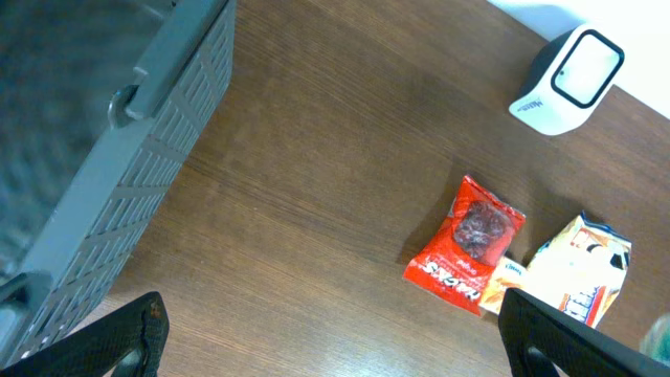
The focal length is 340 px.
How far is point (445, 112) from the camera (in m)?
0.490
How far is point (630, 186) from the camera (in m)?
0.551
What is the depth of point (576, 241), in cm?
46.0
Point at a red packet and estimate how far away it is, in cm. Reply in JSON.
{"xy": [452, 267], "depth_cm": 44.6}
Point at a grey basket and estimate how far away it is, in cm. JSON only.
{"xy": [190, 48], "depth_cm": 15.9}
